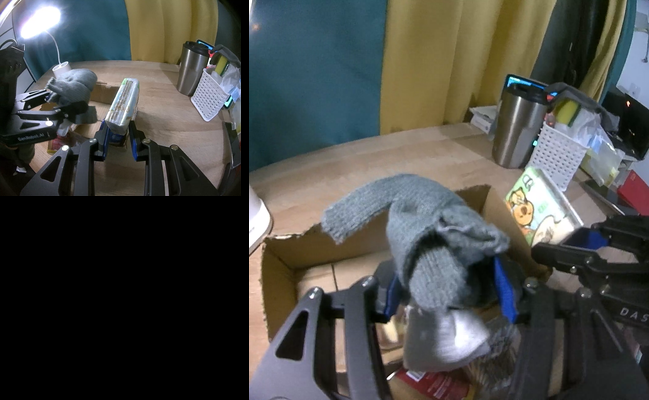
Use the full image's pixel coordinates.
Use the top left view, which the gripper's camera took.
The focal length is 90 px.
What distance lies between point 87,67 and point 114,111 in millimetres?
434

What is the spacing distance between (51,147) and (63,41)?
553mm

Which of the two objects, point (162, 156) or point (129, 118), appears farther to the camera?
point (129, 118)

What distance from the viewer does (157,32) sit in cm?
28.0

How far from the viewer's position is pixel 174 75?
1.081 ft

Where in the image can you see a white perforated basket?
[209,96]

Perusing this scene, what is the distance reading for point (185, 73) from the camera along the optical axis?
0.214 meters

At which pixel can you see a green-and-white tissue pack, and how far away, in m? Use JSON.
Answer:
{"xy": [125, 105], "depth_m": 0.098}

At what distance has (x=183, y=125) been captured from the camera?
190mm

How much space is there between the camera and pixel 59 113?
97 mm

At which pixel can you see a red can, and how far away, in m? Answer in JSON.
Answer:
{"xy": [55, 143], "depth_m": 0.144}

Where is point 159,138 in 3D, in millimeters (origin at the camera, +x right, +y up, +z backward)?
(92, -90, -183)

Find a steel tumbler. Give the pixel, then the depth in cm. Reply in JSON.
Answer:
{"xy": [191, 69], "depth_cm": 18.7}

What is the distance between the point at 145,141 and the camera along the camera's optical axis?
0.076 meters

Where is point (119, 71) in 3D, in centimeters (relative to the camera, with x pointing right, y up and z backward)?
(-0.2, 11.7, -38.6)

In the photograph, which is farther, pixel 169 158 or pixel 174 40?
pixel 174 40

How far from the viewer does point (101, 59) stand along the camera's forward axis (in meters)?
0.478

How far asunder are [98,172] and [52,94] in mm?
176

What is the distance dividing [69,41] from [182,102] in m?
0.609

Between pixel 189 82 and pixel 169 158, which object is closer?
pixel 169 158

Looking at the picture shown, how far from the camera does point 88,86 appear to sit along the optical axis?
14.9 centimetres
